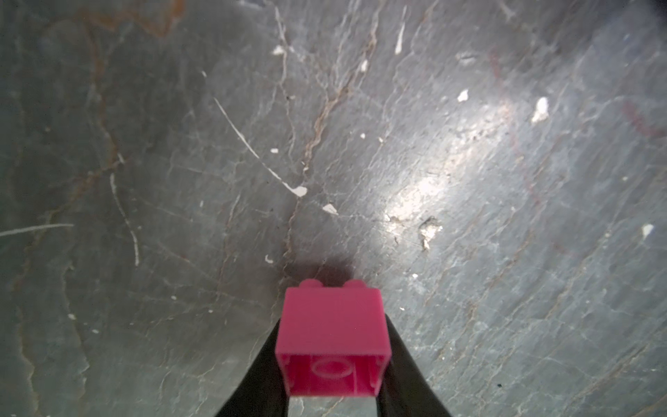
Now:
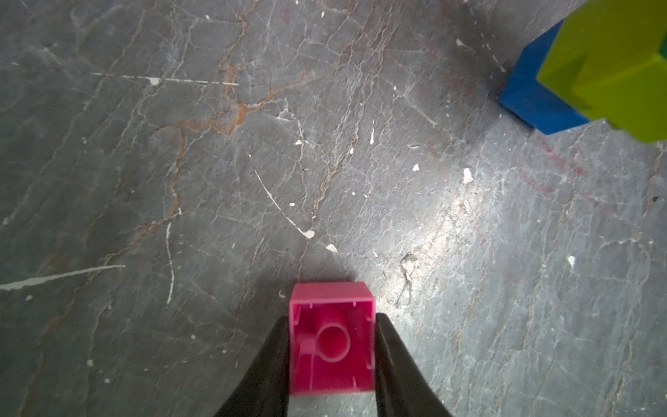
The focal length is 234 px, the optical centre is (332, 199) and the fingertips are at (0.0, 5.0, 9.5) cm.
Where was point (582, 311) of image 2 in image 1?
[633, 284]
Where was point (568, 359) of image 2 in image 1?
[593, 328]
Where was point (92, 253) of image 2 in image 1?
[27, 209]
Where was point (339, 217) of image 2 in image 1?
[341, 169]
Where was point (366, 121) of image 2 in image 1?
[393, 9]
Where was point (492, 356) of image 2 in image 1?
[508, 324]
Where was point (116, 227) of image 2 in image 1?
[44, 179]
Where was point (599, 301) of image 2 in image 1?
[660, 275]
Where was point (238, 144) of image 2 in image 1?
[183, 53]
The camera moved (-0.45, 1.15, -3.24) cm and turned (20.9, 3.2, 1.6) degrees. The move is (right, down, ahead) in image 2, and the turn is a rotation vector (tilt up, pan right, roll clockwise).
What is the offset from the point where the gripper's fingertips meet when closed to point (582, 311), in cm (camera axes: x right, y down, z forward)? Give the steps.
Same point in image 1: (633, 284)
Lens distortion: small
With the camera's turn undone = (633, 284) rotated by (-20.9, -3.2, -1.6) degrees = (664, 378)
Disparity in x = 664 − 582 = 82 px
Pixels from centre = 664 − 332 = 332 px
Depth = (focal length × move right − pixels from centre × move ahead) / disparity = (234 × (-0.45) − 332 × (-3.24)) / 82 = (-105.3 − (-1075.68)) / 82 = 970.38 / 82 = 11.8 cm
Right of the camera ≈ 12.7 cm
Down from the camera ≈ 5.3 cm
From the fingertips = (right, down, depth) − fingertips = (12.7, 5.3, 11.8) − (0.0, 5.0, 9.5) = (12.7, 0.3, 2.3) cm
Would the fingertips close on that exact spot? no
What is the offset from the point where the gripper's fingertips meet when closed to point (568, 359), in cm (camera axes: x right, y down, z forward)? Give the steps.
Same point in image 1: (593, 328)
Lens distortion: small
With the camera's turn undone = (593, 328) rotated by (-20.9, -3.2, -1.6) degrees = (648, 448)
Disparity in y = 448 − 359 = 89 px
Pixels from centre = 448 − 199 = 249 px
Depth = (focal length × move down − pixels from centre × move ahead) / disparity = (234 × 1.15 − 249 × (-3.24)) / 89 = (269.1 − (-806.76)) / 89 = 1075.86 / 89 = 12.1 cm
Right of the camera ≈ 12.2 cm
Down from the camera ≈ 7.8 cm
From the fingertips = (right, down, depth) − fingertips = (12.2, 7.8, 12.1) − (0.0, 5.0, 9.5) = (12.2, 2.8, 2.6) cm
Would the fingertips close on that exact spot? no
